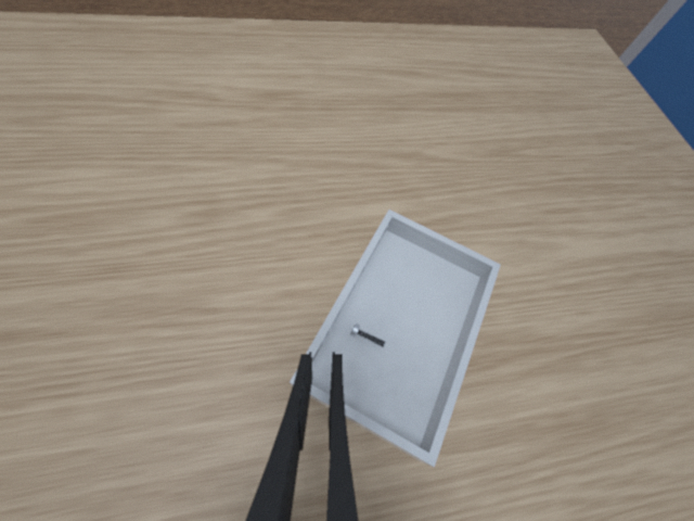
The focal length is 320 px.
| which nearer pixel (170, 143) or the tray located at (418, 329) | The tray located at (418, 329). |
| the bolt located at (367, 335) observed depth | 22.4 cm. |
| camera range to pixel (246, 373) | 21.3 cm. |
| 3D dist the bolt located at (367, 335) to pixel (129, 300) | 16.7 cm. |
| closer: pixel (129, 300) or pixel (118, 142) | Pixel (129, 300). |
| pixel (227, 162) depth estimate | 28.8 cm. |
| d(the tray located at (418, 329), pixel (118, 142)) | 29.8 cm. |
